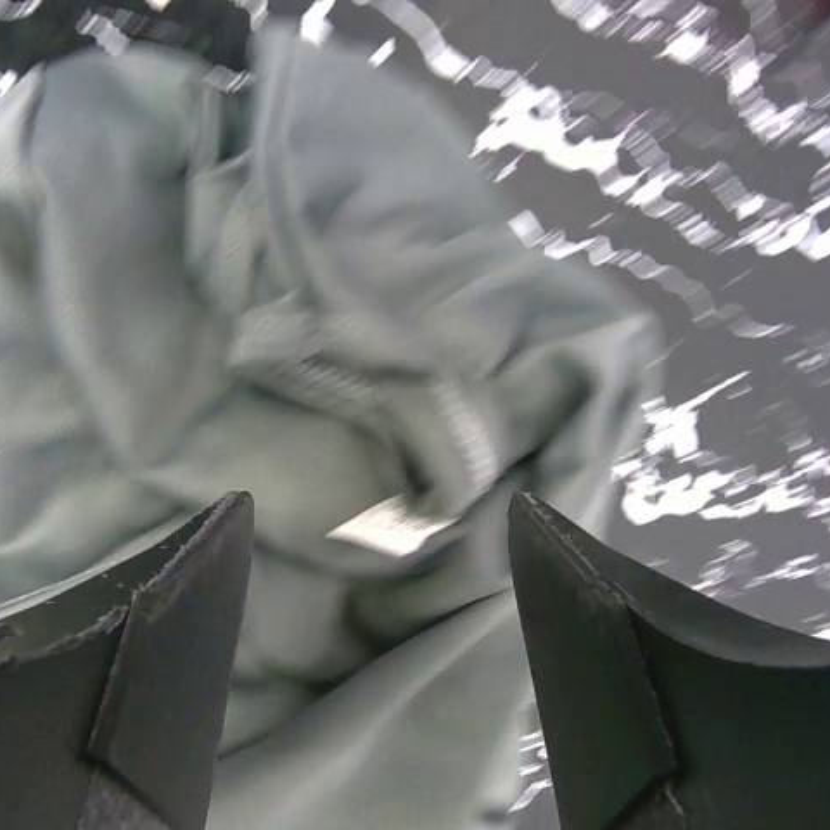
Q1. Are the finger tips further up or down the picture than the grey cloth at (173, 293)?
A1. Down

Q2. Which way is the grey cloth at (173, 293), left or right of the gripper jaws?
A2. left

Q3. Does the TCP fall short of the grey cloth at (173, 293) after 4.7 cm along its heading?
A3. Yep

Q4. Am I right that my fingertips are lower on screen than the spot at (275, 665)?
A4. Nope

